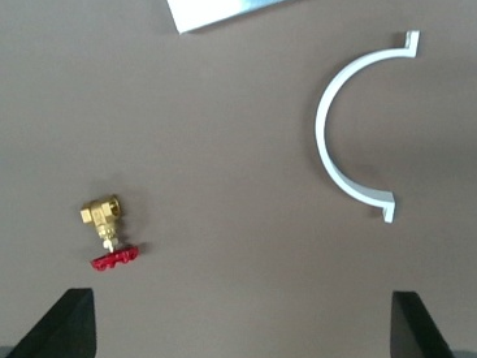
how far from the white curved plastic strip are the gripper tips right now -> approx. 0.387 m
